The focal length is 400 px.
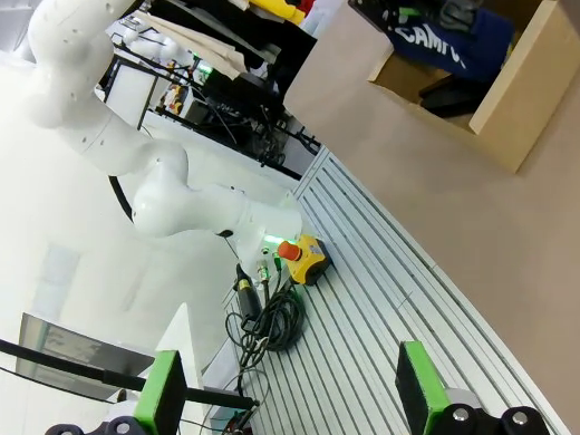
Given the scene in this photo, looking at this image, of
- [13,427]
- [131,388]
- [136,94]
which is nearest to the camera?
[131,388]

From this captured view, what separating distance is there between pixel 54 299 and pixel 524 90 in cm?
233.2

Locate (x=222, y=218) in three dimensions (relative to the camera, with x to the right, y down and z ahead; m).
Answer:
(-0.148, 0.001, 0.880)

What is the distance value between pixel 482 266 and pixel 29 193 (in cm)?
195.7

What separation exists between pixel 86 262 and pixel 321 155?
151.9cm

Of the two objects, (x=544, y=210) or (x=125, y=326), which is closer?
(x=544, y=210)

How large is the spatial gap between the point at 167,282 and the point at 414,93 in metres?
1.901

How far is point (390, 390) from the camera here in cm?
59.4

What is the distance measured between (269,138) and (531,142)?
292.2 cm

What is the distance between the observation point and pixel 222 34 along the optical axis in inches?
70.57

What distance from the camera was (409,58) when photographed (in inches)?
20.99

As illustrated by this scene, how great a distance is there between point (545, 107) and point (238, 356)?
0.908 meters

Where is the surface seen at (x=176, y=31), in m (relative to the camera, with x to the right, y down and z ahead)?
(-0.525, -0.877, 1.718)

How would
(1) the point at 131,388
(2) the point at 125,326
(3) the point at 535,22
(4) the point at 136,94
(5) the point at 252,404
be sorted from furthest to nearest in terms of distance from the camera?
1. (2) the point at 125,326
2. (4) the point at 136,94
3. (5) the point at 252,404
4. (1) the point at 131,388
5. (3) the point at 535,22

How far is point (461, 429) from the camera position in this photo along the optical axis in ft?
0.284

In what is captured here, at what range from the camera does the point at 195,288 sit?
2.251m

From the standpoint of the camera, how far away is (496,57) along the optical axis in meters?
0.359

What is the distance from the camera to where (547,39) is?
1.061 feet

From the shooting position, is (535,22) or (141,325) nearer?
(535,22)

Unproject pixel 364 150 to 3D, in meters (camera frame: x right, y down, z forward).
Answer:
(0.122, -0.112, 0.655)

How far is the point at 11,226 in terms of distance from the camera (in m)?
1.716

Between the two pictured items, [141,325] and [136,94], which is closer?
[136,94]

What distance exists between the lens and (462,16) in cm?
33.4
